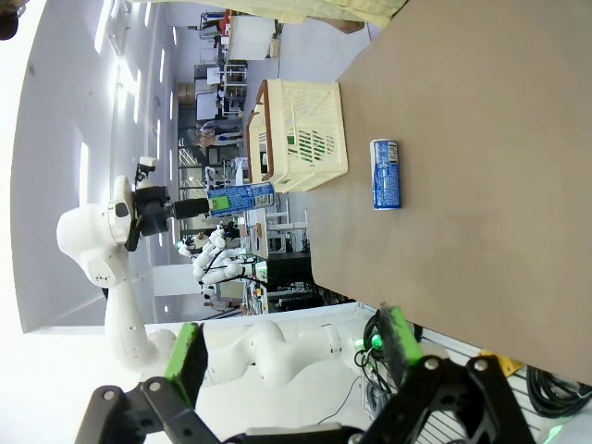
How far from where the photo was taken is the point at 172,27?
5.003m

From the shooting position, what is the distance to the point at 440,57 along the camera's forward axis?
0.451 m

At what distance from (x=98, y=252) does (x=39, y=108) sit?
247.5 cm

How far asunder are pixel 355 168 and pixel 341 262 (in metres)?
0.274

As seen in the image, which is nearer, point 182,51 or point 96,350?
point 96,350

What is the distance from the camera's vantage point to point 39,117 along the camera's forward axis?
2037 mm

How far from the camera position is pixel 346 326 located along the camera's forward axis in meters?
1.013

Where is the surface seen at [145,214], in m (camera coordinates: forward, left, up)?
(0.555, 0.268, 0.025)

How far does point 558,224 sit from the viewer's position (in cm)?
29.3

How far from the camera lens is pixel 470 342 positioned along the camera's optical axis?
0.446m

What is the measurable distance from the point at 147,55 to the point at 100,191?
2786 mm

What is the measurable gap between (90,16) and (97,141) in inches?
57.77

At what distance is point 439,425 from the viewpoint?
0.684 metres

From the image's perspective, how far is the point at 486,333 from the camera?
1.355 ft

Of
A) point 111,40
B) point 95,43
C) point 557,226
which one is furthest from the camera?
point 111,40

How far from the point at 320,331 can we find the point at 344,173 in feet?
1.588

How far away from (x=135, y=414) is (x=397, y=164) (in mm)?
605

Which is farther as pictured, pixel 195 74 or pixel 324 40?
pixel 195 74

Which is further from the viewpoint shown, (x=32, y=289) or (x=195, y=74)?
(x=195, y=74)

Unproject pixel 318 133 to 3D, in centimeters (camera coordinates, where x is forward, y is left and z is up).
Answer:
(81.4, -5.8, 23.8)

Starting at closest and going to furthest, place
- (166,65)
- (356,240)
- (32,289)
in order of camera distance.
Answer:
(356,240) < (32,289) < (166,65)

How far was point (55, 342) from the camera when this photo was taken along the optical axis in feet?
5.134

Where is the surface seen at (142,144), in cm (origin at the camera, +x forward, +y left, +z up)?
(457.1, 230.7, 126.4)
